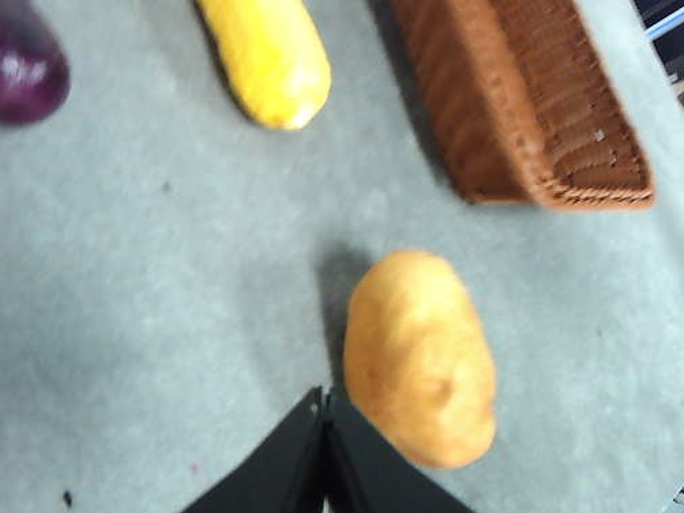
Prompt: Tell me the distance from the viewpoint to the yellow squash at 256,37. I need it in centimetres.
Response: 27.7

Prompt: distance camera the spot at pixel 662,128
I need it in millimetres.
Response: 767

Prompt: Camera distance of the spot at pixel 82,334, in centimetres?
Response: 20.3

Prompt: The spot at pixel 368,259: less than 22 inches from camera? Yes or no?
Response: Yes

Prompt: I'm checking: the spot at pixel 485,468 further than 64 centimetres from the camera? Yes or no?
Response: No

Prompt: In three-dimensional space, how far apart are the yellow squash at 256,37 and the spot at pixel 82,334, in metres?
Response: 0.151

